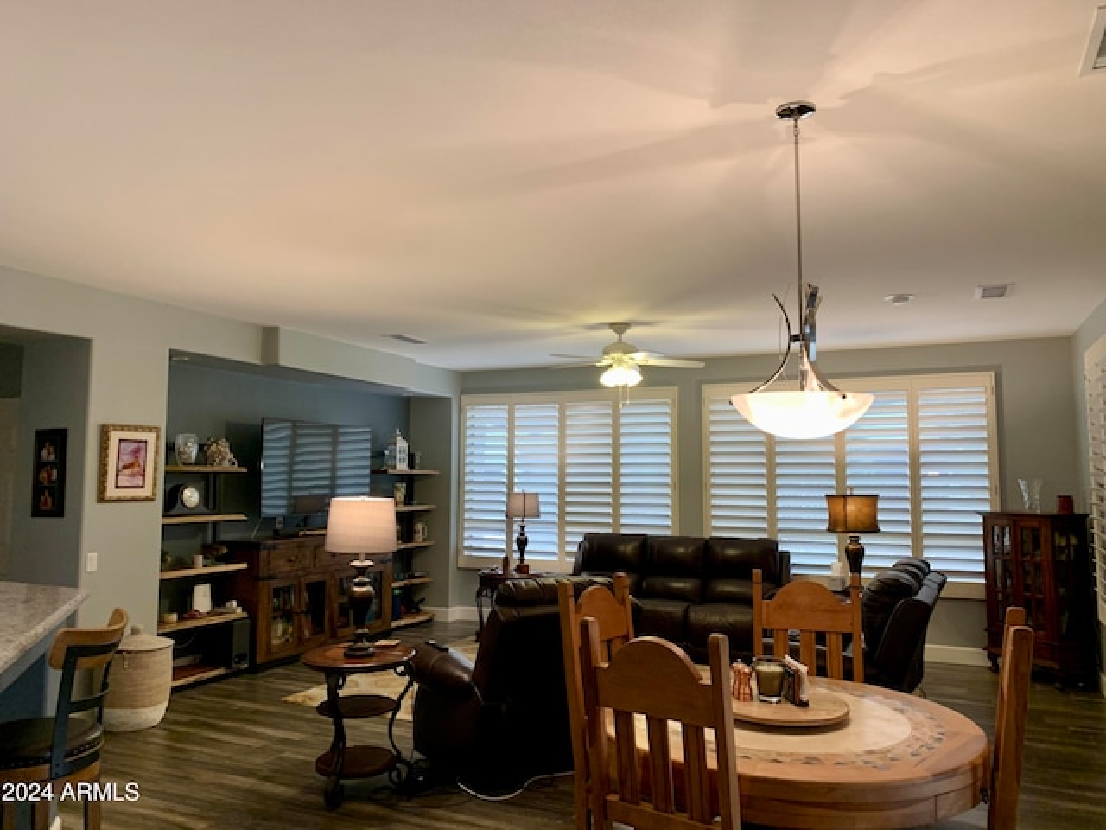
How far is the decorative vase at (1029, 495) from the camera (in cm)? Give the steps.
Edges: (1034, 478), (1034, 512)
Real size: about 27.0 cm
Size in the image = 512 - 478 = 34 px
Focal length: about 780 px
Distance = focal length * real size / size in the image = 780 * 27.0 / 34 = 619.4 cm
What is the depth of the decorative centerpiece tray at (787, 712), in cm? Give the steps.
Edges: (732, 707), (849, 707)
Real size: about 35.4 cm
Size in the image = 849 - 732 = 117 px
Distance = focal length * real size / size in the image = 780 * 35.4 / 117 = 236.0 cm
